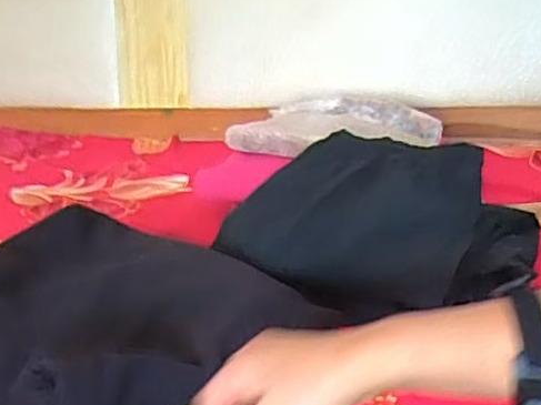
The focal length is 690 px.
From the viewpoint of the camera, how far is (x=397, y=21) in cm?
115.8

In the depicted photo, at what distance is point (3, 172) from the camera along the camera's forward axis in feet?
4.799

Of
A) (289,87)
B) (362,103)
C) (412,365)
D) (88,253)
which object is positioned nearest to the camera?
(412,365)

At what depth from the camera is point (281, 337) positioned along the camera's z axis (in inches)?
17.71

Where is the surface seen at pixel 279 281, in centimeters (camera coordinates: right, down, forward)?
(1.1, 8.4, 73.3)

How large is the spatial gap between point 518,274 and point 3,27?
134.9 cm

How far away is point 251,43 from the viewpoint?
4.478ft

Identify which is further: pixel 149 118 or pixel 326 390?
pixel 149 118

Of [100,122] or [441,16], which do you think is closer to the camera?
[441,16]

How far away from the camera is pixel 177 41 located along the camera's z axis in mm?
1421

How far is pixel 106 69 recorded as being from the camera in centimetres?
147.7

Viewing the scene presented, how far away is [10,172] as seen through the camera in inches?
57.01

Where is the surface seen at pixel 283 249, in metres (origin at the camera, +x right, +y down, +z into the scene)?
(0.016, 0.051, 0.752)

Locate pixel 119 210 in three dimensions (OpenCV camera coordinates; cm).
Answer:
(-23.7, 1.4, 115.0)

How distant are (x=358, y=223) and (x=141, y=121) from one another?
2.712ft

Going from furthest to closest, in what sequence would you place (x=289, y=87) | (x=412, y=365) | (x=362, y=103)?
(x=289, y=87)
(x=362, y=103)
(x=412, y=365)

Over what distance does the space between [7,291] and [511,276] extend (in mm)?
504

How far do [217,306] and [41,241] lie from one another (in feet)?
0.660

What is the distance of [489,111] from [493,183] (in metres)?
0.222

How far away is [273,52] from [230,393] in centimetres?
100.6

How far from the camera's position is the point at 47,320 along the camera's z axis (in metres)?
0.650

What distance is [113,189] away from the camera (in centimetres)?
124.7

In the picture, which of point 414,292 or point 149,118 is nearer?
point 414,292
